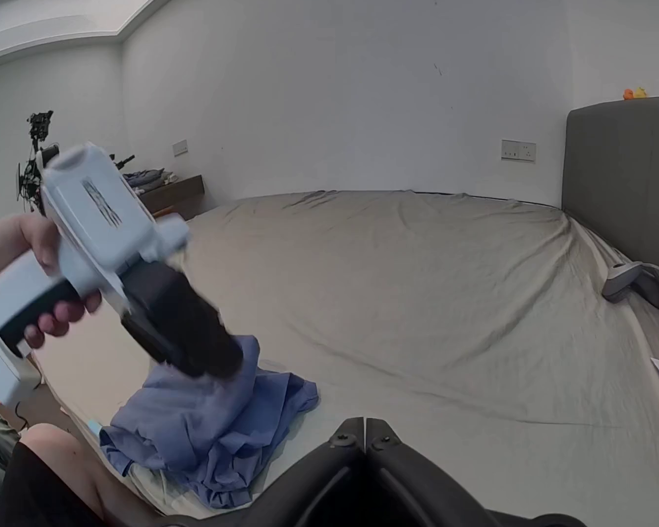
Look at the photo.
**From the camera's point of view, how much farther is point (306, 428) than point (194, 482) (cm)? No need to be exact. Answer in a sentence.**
The gap is 8 cm.

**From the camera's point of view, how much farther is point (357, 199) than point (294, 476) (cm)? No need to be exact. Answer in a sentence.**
The gap is 126 cm.

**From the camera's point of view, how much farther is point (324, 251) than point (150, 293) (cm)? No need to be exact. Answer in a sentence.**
The gap is 58 cm.

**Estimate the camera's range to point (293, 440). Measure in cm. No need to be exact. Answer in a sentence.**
It's 26 cm away.

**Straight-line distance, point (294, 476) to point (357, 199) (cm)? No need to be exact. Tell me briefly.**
About 132 cm apart.

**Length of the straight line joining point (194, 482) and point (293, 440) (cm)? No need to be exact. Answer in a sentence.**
My estimate is 12 cm.

